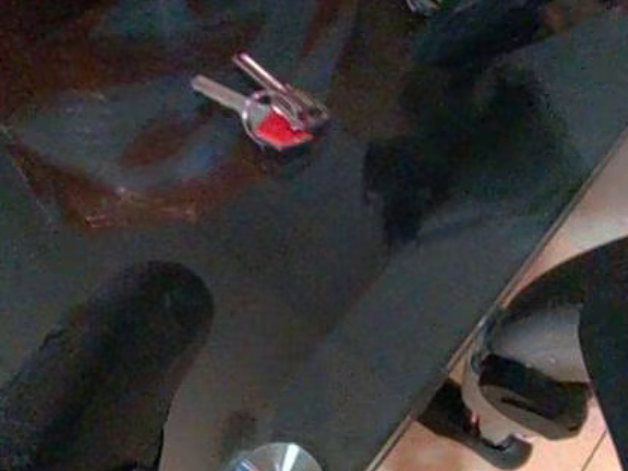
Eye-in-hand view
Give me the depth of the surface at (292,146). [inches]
about 8.3 inches
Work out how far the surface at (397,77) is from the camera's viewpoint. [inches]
about 8.9 inches
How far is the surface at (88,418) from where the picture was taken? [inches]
about 2.6 inches
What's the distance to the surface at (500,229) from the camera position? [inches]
about 8.2 inches
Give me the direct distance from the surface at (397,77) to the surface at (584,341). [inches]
about 5.9 inches
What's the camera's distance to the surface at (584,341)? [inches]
about 3.9 inches
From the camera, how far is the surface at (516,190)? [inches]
about 8.4 inches
